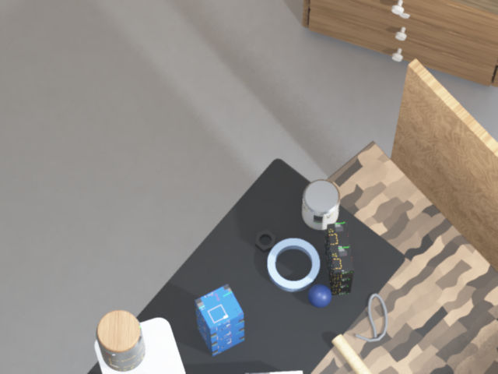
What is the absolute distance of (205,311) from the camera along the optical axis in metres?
3.759

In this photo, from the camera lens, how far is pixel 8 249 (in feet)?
15.984

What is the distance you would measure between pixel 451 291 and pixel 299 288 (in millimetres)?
308

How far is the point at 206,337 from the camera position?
3.885m

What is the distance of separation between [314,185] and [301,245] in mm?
133

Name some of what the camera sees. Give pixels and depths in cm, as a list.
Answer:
- box (219, 319): 375.3 cm

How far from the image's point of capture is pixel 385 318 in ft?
12.995

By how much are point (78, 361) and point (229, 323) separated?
1.083 metres

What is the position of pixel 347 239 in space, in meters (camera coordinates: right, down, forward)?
(0.192, 0.102, 3.853)

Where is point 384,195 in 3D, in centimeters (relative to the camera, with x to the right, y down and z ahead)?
(27.8, 1.8, 405.1)

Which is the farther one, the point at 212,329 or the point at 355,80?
the point at 355,80

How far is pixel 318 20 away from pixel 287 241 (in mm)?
1109

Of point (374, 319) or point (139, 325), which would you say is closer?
point (139, 325)

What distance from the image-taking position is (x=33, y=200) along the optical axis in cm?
491.3

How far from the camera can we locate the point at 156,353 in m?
3.715

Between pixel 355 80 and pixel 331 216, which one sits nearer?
pixel 331 216

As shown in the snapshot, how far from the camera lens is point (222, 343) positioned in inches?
153.05

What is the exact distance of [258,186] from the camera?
13.314ft
